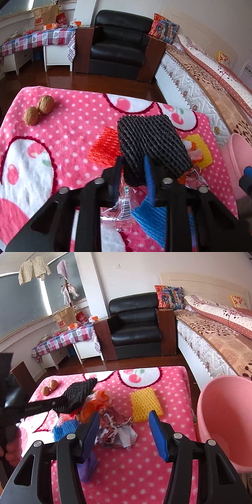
Is the camera closer to the pink dotted blanket near [70, 124] than to the black armchair near [118, 48]? Write 1 for yes and 0 for no. 1
Which is farther from the spot the photo was taken from, the surface at [112, 111] or the surface at [46, 71]? The surface at [46, 71]
For the surface at [193, 120] and the surface at [50, 162], whose distance to the camera is larger? The surface at [193, 120]
Let me know the depth of the surface at [102, 68]. (Unit: centimeters) 114.3 centimetres
What distance is there between the black armchair near [118, 48] and the surface at [129, 46]? (Unit: centimeters) 15.2 centimetres
Please report the distance between the lens and the surface at [180, 118]. (Unit: centimeters) 26.9 centimetres
How far apart, point to point, are the surface at [180, 118] and the pink dotted blanket near [70, 124]? (Unit: centimeters) 24.2 centimetres
How far off is the surface at [46, 71] from the surface at [112, 111]? (Unit: centimeters) 146.6 centimetres
